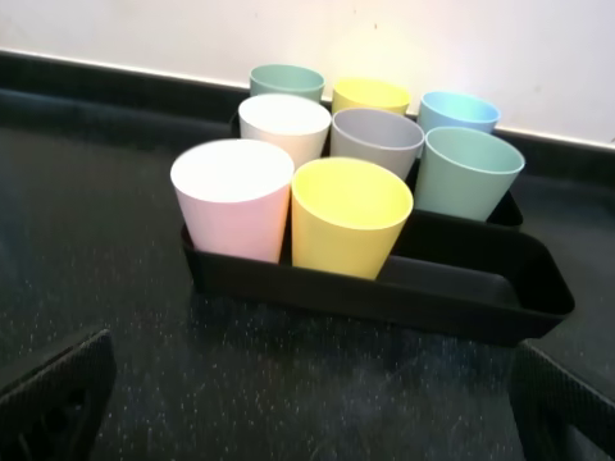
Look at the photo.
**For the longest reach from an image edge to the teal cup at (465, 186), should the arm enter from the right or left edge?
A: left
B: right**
A

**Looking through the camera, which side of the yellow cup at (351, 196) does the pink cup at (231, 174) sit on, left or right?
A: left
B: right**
A

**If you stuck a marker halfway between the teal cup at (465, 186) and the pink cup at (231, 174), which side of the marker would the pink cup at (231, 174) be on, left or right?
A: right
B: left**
B

